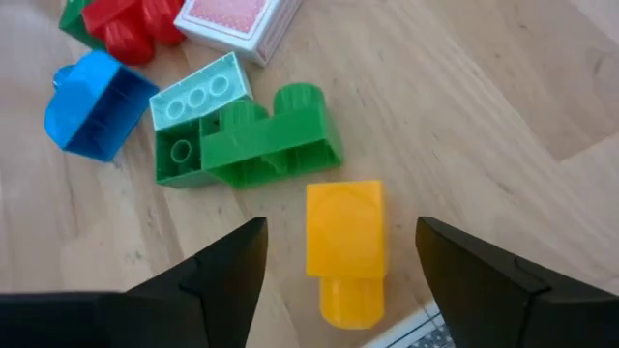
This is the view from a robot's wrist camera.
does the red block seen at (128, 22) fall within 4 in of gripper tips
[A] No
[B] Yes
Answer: A
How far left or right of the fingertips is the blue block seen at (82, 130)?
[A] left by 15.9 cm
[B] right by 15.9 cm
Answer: A
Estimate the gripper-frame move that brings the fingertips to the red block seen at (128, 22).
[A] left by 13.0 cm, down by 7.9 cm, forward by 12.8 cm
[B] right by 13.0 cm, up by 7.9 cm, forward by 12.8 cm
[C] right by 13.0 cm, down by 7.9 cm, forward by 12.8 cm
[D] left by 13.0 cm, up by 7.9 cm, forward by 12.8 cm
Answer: D
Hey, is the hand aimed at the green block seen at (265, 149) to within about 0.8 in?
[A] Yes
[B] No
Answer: B
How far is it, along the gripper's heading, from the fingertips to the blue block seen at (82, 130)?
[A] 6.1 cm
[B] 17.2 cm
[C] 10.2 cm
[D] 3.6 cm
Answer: C
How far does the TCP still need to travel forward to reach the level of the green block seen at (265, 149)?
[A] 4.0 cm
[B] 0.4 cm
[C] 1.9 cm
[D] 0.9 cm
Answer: A
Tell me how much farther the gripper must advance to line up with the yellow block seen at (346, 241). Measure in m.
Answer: 0.008 m
